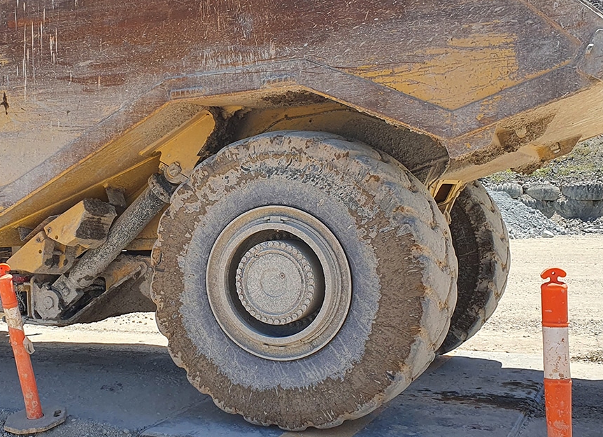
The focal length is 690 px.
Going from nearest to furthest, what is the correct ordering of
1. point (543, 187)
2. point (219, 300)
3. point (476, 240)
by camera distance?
point (219, 300) < point (476, 240) < point (543, 187)

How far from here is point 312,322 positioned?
11.1ft

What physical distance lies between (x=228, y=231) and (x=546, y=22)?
5.90ft

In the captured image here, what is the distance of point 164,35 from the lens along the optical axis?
12.3ft

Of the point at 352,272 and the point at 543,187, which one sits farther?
the point at 543,187

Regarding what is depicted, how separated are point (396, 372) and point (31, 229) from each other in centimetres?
269

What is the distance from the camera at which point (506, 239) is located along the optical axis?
5214mm

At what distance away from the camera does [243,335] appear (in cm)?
353

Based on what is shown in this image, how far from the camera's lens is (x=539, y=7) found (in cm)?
301

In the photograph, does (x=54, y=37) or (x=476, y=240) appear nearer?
(x=54, y=37)

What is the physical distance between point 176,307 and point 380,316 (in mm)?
1142

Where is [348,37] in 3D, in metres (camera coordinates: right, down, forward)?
(0.22, -0.87, 3.34)

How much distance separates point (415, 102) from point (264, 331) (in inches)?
54.1

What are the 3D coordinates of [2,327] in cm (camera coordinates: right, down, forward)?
(-321, 117, 741)

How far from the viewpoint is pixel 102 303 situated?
4.72 metres

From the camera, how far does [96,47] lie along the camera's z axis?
3924 mm

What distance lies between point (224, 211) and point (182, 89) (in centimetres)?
69

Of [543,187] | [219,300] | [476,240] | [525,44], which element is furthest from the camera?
[543,187]

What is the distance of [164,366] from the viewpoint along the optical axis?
5.23 metres

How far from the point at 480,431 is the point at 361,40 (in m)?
1.97

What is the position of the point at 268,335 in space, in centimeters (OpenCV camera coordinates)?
(-17, 60, 354)

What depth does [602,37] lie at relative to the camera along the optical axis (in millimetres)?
2904

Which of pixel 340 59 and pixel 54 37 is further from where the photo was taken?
pixel 54 37
